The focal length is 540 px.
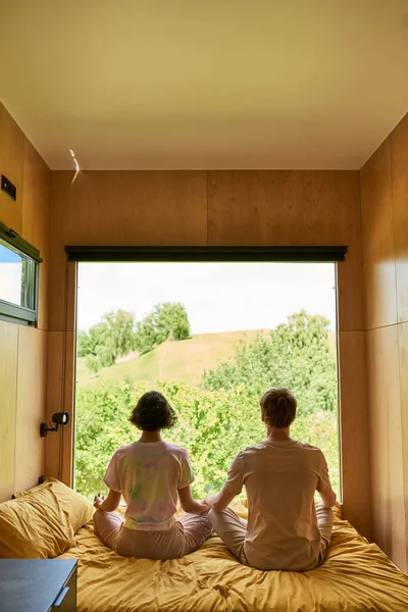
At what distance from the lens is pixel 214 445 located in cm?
364

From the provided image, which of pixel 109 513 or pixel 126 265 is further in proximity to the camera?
pixel 126 265

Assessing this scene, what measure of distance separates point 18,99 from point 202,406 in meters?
2.17

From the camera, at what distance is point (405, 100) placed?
2.80 meters

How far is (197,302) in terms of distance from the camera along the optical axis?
3.76 m

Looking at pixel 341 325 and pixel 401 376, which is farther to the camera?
pixel 341 325

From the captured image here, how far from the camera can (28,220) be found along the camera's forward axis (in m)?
3.28

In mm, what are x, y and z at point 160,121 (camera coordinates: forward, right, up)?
(3045, -243, 1031)

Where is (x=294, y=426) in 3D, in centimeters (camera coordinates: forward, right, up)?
(365, 61, -81)

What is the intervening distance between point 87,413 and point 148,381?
464 mm

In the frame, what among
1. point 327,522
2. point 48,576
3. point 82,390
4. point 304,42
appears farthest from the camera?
point 82,390

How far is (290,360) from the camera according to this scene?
3715 millimetres

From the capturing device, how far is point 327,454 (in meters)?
3.65

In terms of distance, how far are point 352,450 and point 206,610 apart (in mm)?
1808

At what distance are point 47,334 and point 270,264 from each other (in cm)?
160

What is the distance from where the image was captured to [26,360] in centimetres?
320

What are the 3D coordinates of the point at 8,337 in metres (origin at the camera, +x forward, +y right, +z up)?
(2.89, -1.04, -0.17)

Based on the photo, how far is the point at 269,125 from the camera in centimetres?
309

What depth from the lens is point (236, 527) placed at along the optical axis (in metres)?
2.75

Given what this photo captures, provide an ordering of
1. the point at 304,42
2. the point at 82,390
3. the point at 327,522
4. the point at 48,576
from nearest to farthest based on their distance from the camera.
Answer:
the point at 48,576 < the point at 304,42 < the point at 327,522 < the point at 82,390

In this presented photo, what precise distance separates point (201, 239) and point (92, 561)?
2101mm

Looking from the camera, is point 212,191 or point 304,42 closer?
point 304,42

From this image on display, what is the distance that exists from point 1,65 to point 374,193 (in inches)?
90.1
